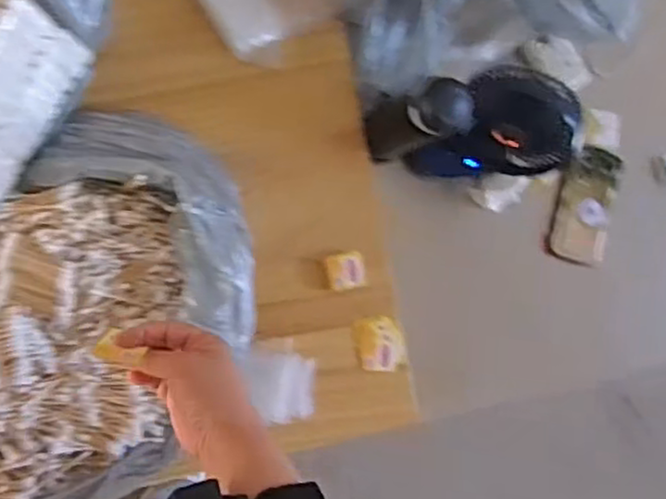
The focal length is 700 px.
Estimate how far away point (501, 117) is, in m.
0.83
